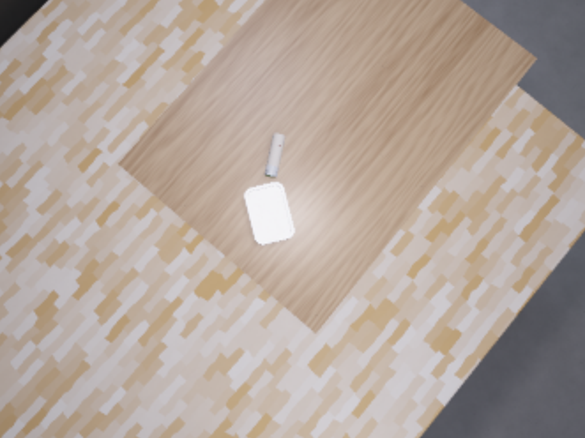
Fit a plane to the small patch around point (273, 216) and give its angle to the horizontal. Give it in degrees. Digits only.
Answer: 0
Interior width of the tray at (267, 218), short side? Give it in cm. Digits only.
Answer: 6
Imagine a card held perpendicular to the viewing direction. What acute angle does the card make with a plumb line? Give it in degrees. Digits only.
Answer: 83
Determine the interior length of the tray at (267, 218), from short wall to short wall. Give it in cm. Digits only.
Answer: 8
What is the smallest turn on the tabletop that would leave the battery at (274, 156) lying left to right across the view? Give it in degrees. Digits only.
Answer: 78
